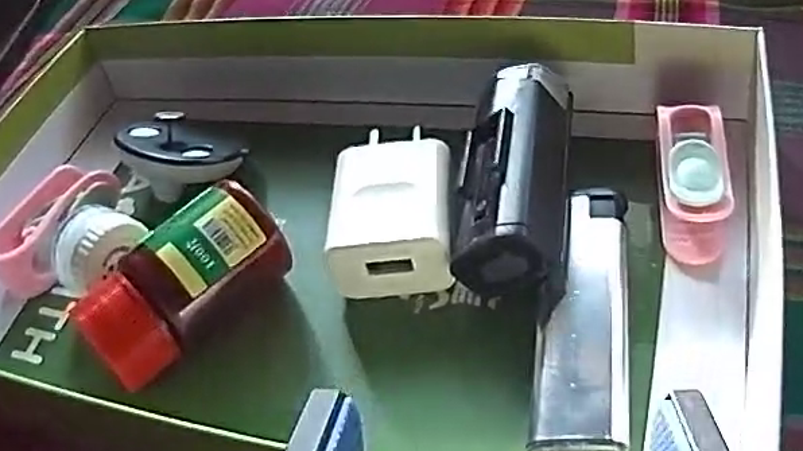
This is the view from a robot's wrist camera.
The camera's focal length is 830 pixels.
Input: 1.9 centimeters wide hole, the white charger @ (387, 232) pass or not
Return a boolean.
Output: False
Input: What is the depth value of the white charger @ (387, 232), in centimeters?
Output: Approx. 20.8 centimeters.
